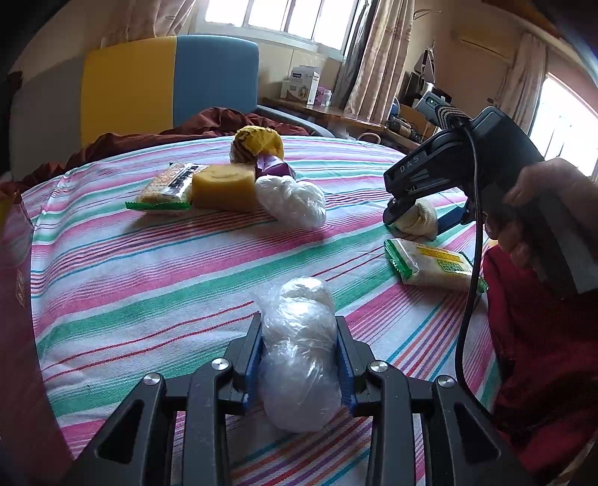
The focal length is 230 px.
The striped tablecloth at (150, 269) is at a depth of 134 mm.
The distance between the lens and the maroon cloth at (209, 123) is 464 mm.
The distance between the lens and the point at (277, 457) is 74 mm.
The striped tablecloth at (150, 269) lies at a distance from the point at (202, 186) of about 86 mm.
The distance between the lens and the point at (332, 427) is 89 mm.
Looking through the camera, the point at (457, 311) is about 163 mm away.
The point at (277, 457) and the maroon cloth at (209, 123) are 614 mm apart.
